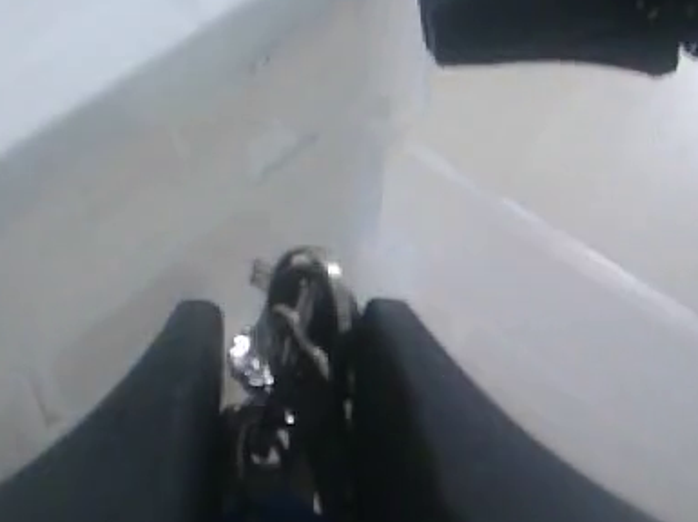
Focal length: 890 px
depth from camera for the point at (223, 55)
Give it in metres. 0.236 metres from the camera.
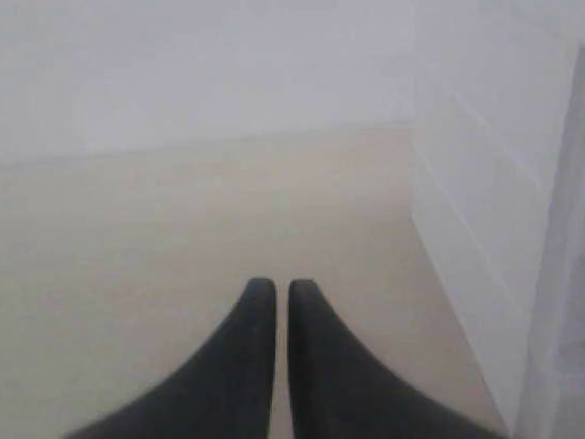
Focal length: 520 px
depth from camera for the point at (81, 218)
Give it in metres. 0.569 metres from the camera.
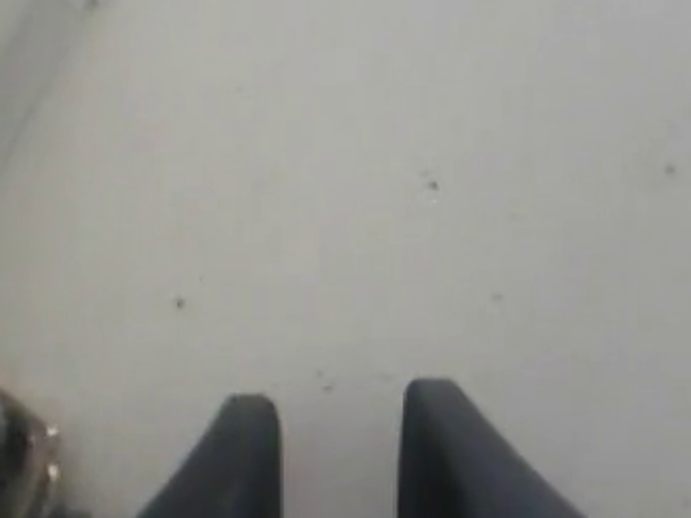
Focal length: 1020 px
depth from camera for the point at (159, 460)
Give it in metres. 0.140 metres from the camera.
